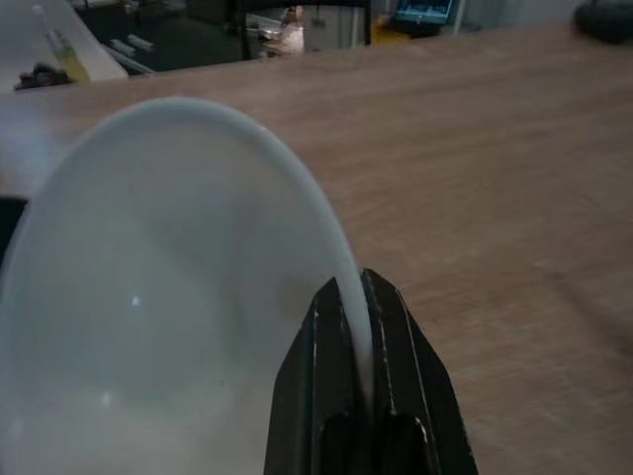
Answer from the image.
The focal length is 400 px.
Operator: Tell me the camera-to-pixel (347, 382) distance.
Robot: 6.7 cm
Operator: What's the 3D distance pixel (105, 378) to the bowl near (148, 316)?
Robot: 2.8 cm
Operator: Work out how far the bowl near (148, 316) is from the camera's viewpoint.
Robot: 14.2 cm
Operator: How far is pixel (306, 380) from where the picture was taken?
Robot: 6.8 cm
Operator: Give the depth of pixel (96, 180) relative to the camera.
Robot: 13.1 cm
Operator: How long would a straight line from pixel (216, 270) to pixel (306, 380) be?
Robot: 7.2 cm
